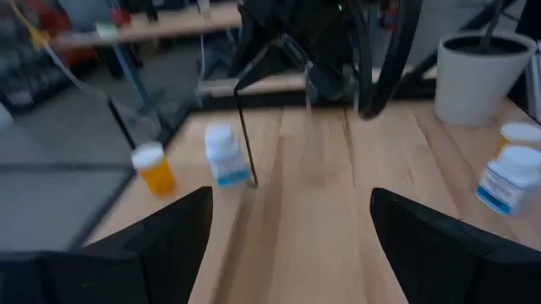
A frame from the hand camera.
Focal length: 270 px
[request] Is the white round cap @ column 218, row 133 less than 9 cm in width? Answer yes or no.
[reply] yes
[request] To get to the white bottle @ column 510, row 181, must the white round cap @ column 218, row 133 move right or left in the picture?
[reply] right
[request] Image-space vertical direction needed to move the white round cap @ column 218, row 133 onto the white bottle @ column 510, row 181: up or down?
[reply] down
